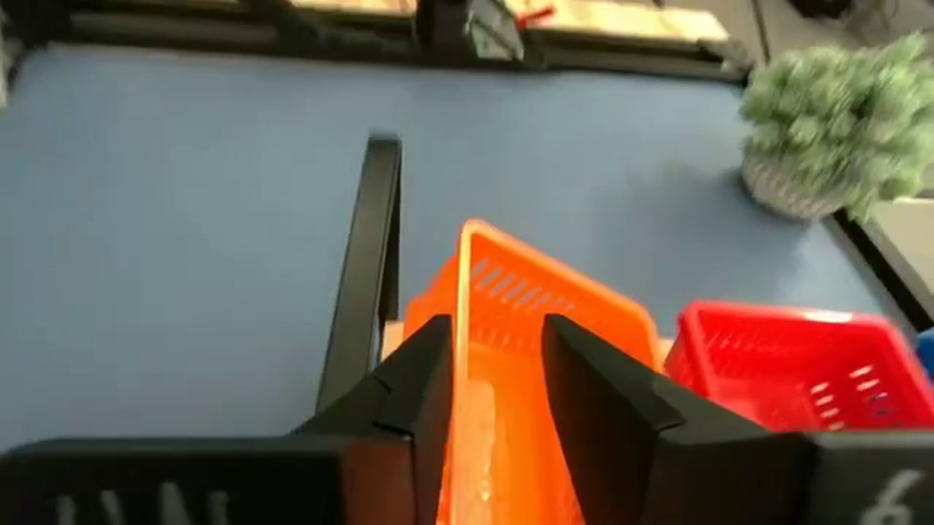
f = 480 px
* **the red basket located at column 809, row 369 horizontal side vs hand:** Right.
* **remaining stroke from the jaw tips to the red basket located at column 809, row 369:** 13 centimetres.
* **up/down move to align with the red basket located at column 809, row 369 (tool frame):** 9 centimetres down.
